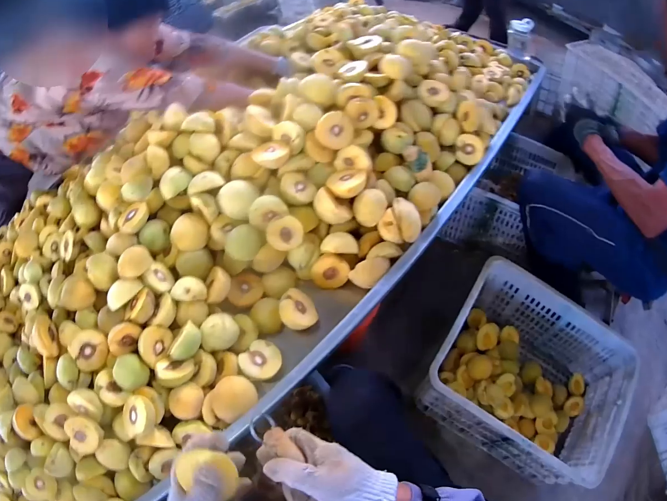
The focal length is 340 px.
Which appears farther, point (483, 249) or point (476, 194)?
point (483, 249)

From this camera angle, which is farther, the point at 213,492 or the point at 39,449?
the point at 39,449

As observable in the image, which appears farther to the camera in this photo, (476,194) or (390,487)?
(476,194)

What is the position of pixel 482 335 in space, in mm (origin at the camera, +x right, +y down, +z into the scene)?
(420, 220, 860)

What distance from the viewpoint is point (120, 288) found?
1.604 feet

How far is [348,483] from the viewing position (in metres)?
0.26

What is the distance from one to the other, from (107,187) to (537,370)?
121.8 cm

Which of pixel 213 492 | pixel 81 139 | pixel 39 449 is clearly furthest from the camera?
pixel 81 139

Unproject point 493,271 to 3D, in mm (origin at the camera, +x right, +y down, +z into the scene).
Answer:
(408, 47, 796)

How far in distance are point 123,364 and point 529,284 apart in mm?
896

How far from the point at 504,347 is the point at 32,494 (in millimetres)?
1145

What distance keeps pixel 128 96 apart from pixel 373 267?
2.070 ft

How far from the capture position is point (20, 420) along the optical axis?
0.35 metres

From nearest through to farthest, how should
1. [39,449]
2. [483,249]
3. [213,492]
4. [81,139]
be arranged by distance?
[213,492]
[39,449]
[81,139]
[483,249]

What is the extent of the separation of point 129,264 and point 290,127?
373mm

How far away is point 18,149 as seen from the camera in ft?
2.10

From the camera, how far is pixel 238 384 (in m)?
0.48

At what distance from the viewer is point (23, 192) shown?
781 millimetres

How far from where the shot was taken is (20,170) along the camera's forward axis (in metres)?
0.74

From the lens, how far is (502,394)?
757mm

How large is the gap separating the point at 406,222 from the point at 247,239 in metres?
0.27

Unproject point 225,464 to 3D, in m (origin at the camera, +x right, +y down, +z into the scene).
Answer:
(-0.097, 0.212, 0.277)

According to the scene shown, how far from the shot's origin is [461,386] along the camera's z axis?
30.20 inches
